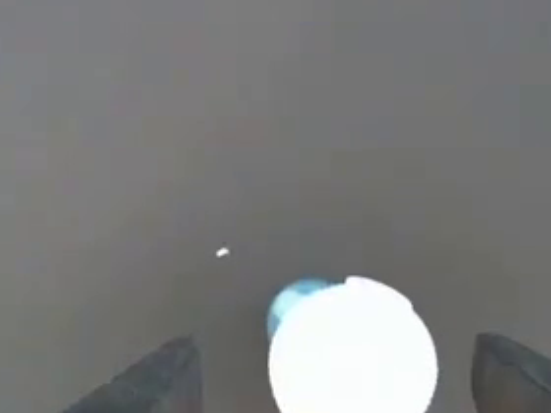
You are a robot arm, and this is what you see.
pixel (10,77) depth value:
0.162 m
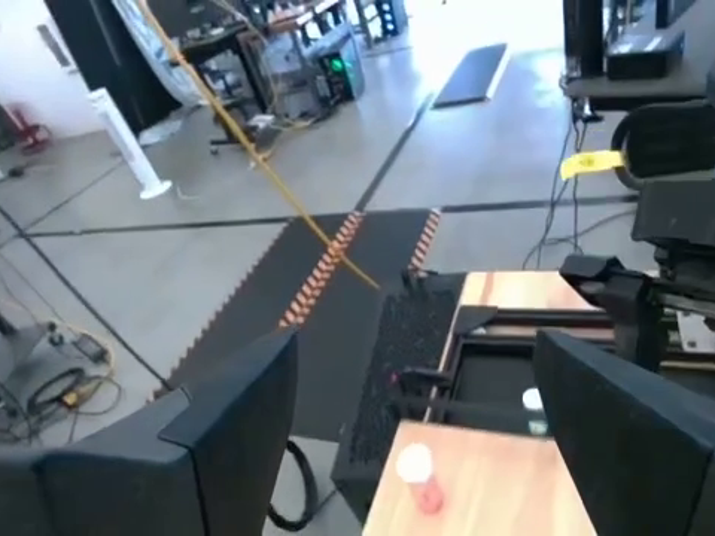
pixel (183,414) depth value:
0.068 m
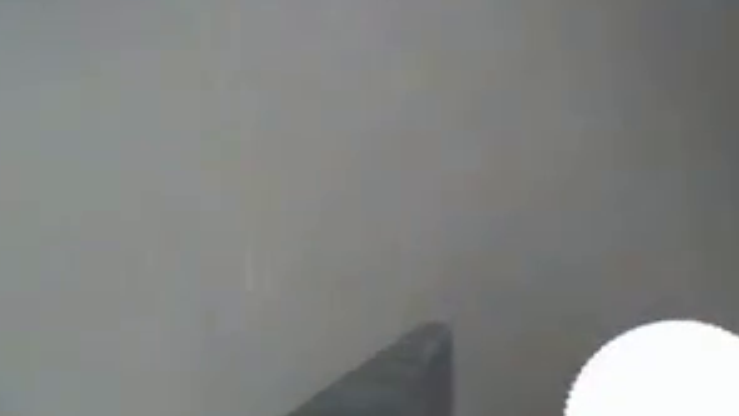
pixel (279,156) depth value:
0.172 m
